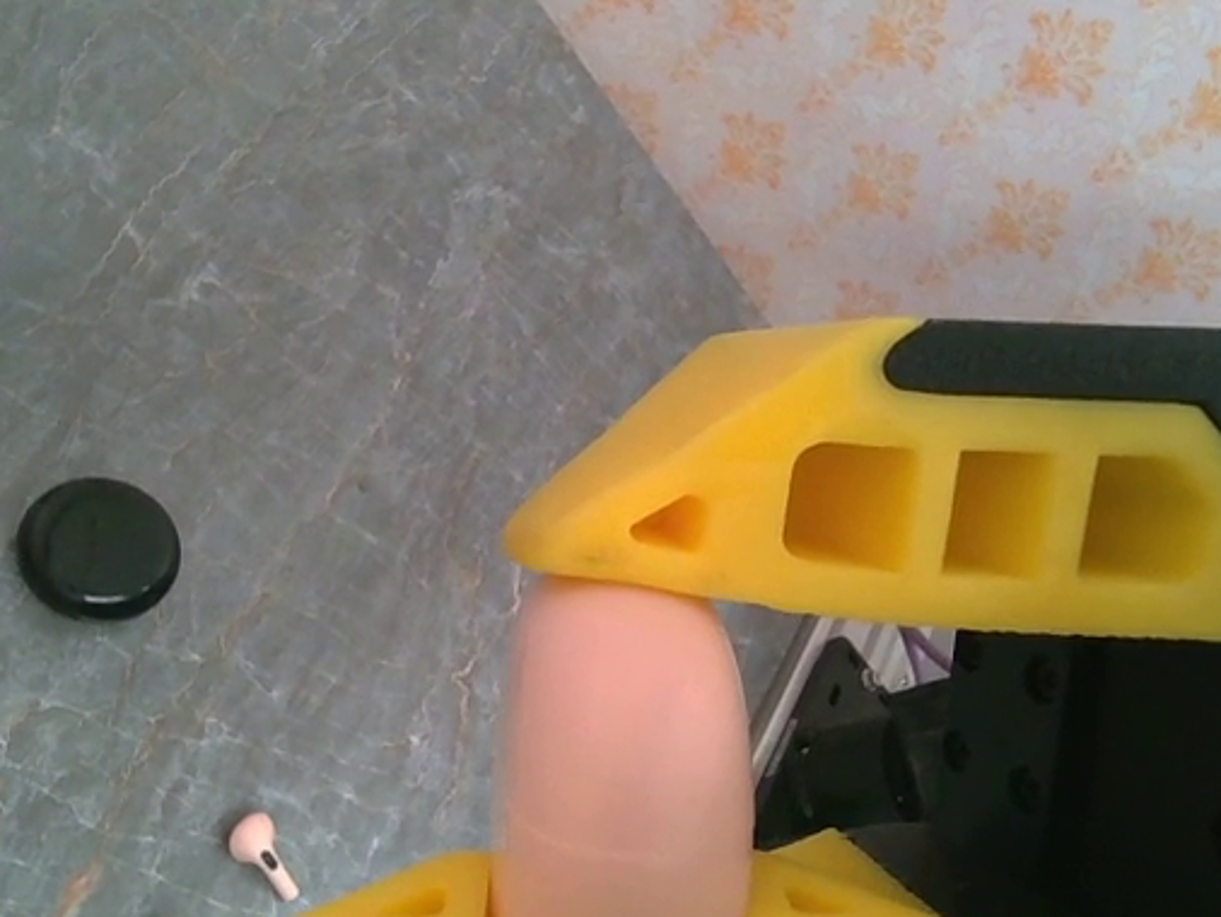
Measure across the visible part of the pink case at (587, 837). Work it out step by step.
True size: about 2.0 cm
Edge pixels: (498, 829), (750, 852)
Size in pixels = sqrt((750 - 498)^2 + (852 - 829)^2) = 253 px
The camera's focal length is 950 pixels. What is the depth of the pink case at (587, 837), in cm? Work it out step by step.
Depth = focal length * true size / size in pixels = 950 * 2.0 / 253 = 7.5 cm
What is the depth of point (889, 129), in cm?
60.6
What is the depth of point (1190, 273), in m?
0.577
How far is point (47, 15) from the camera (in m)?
0.375
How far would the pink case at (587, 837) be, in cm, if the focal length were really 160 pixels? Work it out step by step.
Depth = focal length * true size / size in pixels = 160 * 2.0 / 253 = 1.3 cm
